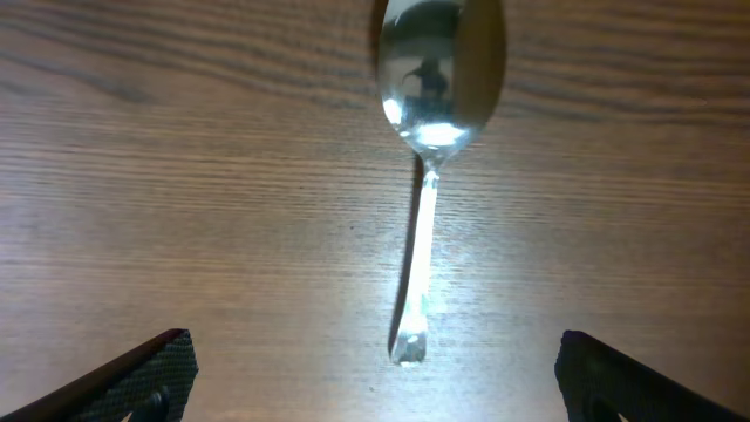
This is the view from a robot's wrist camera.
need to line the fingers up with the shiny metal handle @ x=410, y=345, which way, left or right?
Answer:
Right.
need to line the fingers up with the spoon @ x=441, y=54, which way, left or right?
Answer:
Right.
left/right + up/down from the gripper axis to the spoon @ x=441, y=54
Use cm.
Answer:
2.3cm to the right, 6.6cm up.
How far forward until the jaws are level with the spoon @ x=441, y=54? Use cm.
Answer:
6.7cm.
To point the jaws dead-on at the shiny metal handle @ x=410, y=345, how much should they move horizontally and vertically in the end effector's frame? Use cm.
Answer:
2.0cm to the right, 7.5cm down.
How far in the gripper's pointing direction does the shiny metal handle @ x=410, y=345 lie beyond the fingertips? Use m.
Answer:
0.079m.
